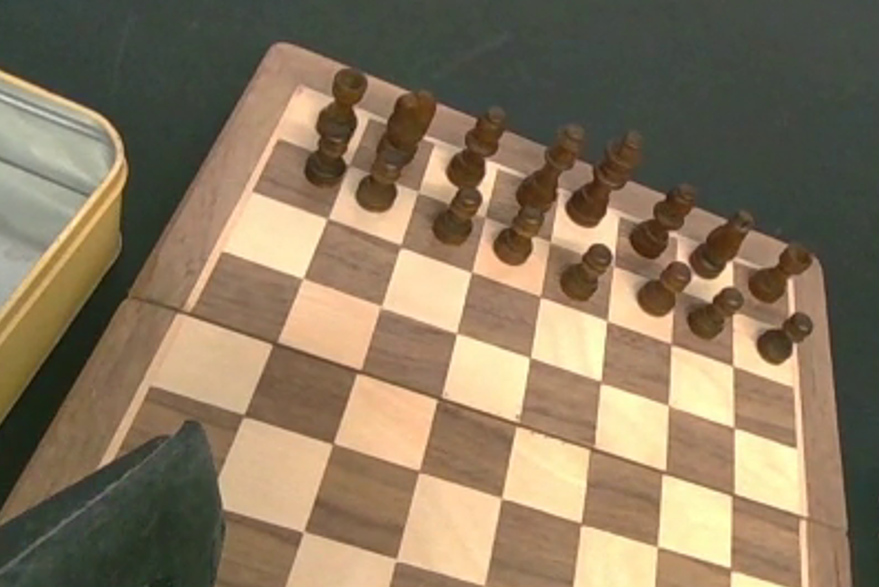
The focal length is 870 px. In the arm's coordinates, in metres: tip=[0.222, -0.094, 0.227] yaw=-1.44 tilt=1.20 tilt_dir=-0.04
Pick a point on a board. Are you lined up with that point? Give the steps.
Board: pixel (510, 470)
Going straight down, the gripper lands: below the image
Error right in the image ≈ 0.066 m
Error up in the image ≈ 0.088 m
Image right, in the arm's axes = (cos(yaw), sin(yaw)) = (cos(-1.44), sin(-1.44)) = (0.130, -0.991)
Image up, in the arm's axes = (-sin(yaw), cos(yaw)) = (0.991, 0.130)
Move = error right × image right + error up × image up = 0.066 × (0.130, -0.991) + 0.088 × (0.991, 0.130) = (0.096, -0.054) m
New position = tip + move = (0.222, -0.094) + (0.096, -0.054) = (0.318, -0.148) m
Distance to move = √(0.096² + (-0.054)²) = 0.110 m
Lined up (within 0.02 m)? 0.110 ≥ 0.02, so no
